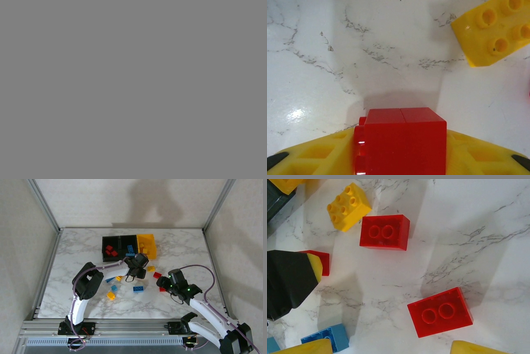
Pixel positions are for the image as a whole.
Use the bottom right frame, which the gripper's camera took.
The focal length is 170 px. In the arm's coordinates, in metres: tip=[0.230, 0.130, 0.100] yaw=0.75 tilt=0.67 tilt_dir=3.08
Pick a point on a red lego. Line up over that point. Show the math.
Red lego: pixel (440, 312)
Spot straight below the gripper: (428, 325)
Gap right in the image ≈ 0.011 m
Gap up in the image ≈ 0.013 m
Image right, in the arm's axes = (cos(yaw), sin(yaw)) = (cos(0.75), sin(0.75)) = (0.732, 0.682)
Image up, in the arm's axes = (-sin(yaw), cos(yaw)) = (-0.682, 0.732)
Move = gap right × image right + gap up × image up = 0.011 × (0.732, 0.682) + 0.013 × (-0.682, 0.732) = (-0.001, 0.017) m
New position = tip + move = (0.230, 0.130) + (-0.001, 0.017) = (0.229, 0.147) m
Length of the move = √((-0.001)² + 0.017²) = 0.017 m
Lined up to begin with (within 0.02 m)? 0.017 < 0.02, so yes
